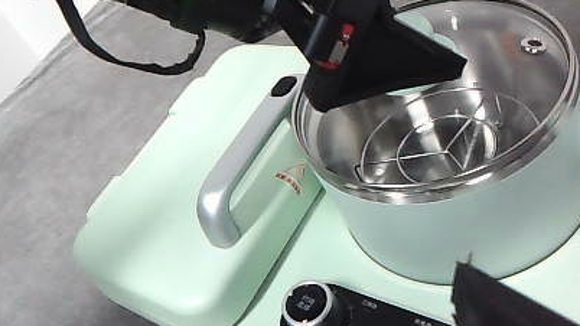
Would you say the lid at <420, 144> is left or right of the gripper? From what I can see, right.
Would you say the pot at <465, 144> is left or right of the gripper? From what I can see, right.
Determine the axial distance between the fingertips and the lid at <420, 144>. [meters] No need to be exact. Something like 0.26 meters.
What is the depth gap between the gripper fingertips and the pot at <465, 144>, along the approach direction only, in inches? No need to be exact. Still 10 inches.
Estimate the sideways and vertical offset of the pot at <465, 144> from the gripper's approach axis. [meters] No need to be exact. To center the pot at <465, 144> on the tool axis, the gripper moves 0.15 meters to the right and 0.07 meters down.
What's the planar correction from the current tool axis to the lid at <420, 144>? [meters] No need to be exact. Move 0.13 meters to the right and 0.08 meters down.
